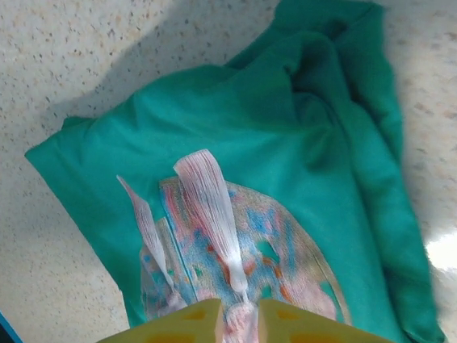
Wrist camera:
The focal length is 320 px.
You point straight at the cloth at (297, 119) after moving 2.2 centimeters right and 4.5 centimeters up.
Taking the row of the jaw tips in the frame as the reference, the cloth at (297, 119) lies above it.
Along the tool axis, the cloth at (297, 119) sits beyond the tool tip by 5.4 centimeters.
